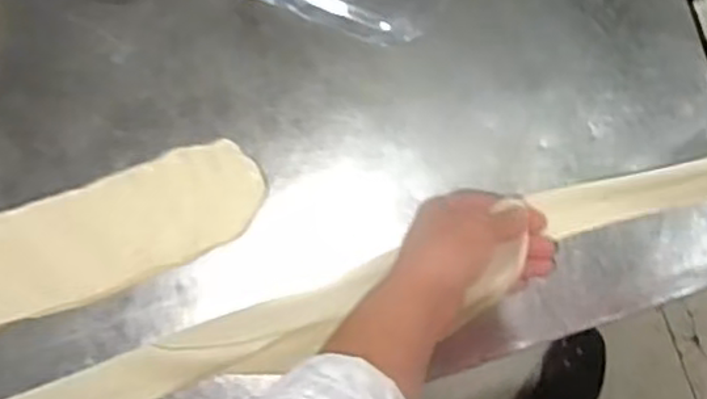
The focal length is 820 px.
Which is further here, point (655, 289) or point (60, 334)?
point (60, 334)

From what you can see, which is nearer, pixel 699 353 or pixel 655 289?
pixel 655 289

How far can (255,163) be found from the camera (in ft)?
2.129

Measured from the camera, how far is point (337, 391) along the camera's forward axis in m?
0.438

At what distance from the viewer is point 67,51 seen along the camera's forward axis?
0.683 metres

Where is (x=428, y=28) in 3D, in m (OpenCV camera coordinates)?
(0.056, -0.124, 0.612)

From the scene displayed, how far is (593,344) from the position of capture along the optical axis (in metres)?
1.323

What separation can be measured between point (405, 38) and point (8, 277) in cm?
35.5

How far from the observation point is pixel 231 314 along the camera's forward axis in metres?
0.653

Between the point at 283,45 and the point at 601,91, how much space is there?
0.238m

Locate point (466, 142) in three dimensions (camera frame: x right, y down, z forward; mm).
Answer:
(85, -42, 611)

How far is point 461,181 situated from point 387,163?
58 millimetres

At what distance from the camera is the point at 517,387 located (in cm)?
134.9

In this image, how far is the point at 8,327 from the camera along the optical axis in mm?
682

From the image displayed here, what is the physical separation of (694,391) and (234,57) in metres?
1.015

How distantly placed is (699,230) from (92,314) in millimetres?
465

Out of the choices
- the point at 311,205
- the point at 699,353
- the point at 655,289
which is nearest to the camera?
the point at 655,289

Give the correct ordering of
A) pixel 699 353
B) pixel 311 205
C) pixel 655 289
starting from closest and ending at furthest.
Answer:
pixel 655 289 < pixel 311 205 < pixel 699 353

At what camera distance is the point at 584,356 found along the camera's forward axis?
1.317m

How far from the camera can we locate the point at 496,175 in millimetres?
606

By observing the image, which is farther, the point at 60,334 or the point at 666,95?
the point at 60,334

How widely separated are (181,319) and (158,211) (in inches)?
3.32

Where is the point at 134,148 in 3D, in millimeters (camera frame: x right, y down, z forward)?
(-163, -37, 666)
